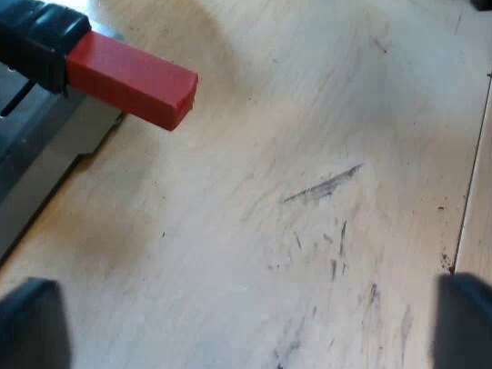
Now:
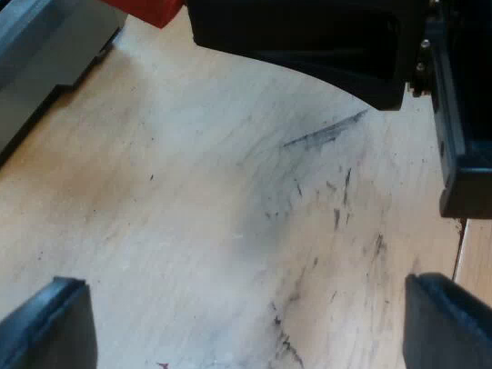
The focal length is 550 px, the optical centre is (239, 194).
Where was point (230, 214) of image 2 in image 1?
[235, 267]
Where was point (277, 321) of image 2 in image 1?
[280, 368]
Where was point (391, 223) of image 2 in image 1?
[384, 272]
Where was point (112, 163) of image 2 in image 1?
[127, 222]
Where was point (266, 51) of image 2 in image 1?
moved
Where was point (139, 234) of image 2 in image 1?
[153, 289]
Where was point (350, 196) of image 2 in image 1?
[346, 248]
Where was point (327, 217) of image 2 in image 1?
[325, 268]
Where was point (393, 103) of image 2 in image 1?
moved
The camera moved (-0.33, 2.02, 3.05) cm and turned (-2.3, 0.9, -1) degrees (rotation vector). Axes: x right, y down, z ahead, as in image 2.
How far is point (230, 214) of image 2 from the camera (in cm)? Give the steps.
Same point in image 1: (235, 267)
Lens distortion: small
Corrected for the turn = (235, 267) rotated by (2.3, -0.9, 1) degrees = (225, 245)
Parallax in y = 245 − 214 = 31 px
Pixels from centre = 245 − 194 = 51 px
Depth = (focal length × move down − pixels from centre × move ahead) / parallax = (550 × 2.02 − 51 × 3.05) / 31 = (1111 − 155.55) / 31 = 955.45 / 31 = 30.8 cm
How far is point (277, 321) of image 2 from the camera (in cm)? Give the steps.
Same point in image 1: (280, 368)
Lens distortion: small
Corrected for the turn = (280, 368) rotated by (2.3, -0.9, 1) degrees = (268, 344)
Parallax in y = 344 − 321 = 23 px
Pixels from centre = 344 − 194 = 150 px
Depth = (focal length × move down − pixels from centre × move ahead) / parallax = (550 × 2.02 − 150 × 3.05) / 23 = (1111 − 457.5) / 23 = 653.5 / 23 = 28.4 cm
